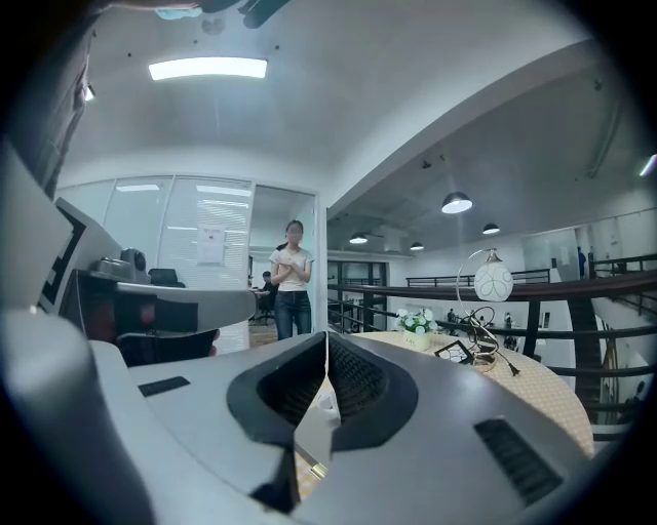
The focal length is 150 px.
Q: At what distance from the camera does the spot at pixel (x=332, y=202) appear? Roughly is fine.
A: 2.1 metres
Q: the depth at the spot at pixel (x=419, y=322)? Roughly is fine.
A: 0.5 metres
Q: What depth does the camera see the spot at pixel (x=228, y=140) at? Roughly is fine.
A: 1.6 metres
